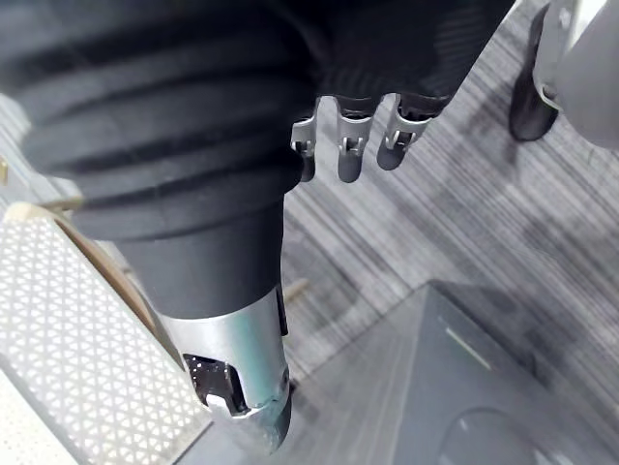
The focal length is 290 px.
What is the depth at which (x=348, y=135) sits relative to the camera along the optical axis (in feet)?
0.518

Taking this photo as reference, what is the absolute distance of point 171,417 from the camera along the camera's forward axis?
339mm

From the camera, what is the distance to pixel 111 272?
414 millimetres

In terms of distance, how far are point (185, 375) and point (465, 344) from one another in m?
0.441

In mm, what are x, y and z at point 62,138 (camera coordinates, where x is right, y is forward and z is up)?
(-36, 44, 16)

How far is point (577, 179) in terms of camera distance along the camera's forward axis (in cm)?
48.2

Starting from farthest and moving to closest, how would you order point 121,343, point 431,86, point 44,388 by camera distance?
point 121,343 > point 44,388 > point 431,86

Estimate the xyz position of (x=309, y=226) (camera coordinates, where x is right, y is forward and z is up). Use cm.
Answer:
(1.8, 69.8, 4.0)

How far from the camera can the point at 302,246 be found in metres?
0.721

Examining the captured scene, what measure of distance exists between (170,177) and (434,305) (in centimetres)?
57.0

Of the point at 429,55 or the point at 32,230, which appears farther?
the point at 32,230

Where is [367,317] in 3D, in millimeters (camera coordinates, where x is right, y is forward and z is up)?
(156, 701, -177)

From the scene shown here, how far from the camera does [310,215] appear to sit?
2.260 ft

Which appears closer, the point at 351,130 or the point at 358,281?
the point at 351,130

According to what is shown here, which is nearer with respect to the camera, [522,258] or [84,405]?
[84,405]

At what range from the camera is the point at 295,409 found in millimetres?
633

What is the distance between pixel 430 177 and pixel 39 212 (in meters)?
0.642

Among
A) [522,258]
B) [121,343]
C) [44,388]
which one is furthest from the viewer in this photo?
[522,258]

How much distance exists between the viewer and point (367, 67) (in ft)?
0.224

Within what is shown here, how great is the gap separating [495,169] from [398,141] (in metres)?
0.484

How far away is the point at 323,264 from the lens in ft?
2.331

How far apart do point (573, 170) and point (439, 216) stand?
0.213 meters

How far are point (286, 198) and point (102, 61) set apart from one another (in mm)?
670
